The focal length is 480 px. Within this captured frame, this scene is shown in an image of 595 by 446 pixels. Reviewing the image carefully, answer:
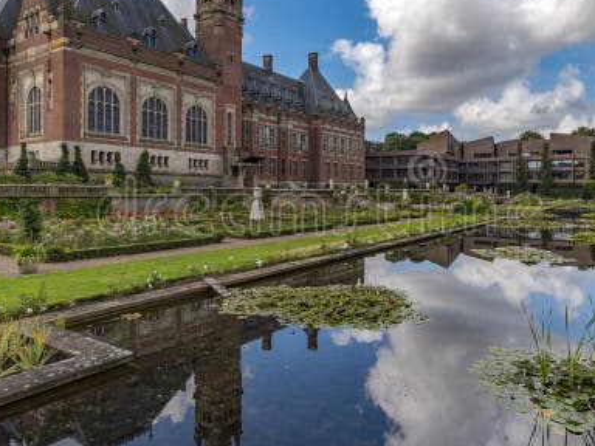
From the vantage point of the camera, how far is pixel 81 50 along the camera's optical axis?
99.4 ft

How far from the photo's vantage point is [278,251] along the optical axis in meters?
14.5

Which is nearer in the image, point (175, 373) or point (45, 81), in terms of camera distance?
point (175, 373)

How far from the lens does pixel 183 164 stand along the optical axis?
1459 inches

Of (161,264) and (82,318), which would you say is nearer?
(82,318)

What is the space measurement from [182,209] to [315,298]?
17347 mm

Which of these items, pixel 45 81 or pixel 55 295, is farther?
pixel 45 81

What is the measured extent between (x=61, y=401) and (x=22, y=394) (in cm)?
40

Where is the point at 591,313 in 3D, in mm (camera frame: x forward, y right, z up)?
(8645, 5428, -1641)

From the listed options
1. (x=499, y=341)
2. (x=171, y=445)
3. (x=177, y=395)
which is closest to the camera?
(x=171, y=445)

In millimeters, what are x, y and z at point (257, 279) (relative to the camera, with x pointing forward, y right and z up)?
(11454, -878, -1268)

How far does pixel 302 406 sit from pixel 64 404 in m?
2.58

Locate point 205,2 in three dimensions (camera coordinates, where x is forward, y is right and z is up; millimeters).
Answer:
(39680, -7581, 18570)

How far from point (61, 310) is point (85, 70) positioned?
87.8ft

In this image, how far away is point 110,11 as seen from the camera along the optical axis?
3356 cm

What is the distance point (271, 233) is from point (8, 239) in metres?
8.89

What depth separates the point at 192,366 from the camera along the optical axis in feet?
21.5

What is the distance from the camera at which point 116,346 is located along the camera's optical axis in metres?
7.13

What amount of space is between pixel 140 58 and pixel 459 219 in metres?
23.9

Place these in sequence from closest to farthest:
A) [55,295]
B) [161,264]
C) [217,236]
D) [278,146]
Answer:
[55,295], [161,264], [217,236], [278,146]

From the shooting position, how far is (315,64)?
6215 centimetres

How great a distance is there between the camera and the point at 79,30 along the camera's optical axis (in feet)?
98.0

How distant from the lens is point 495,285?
11.0 m
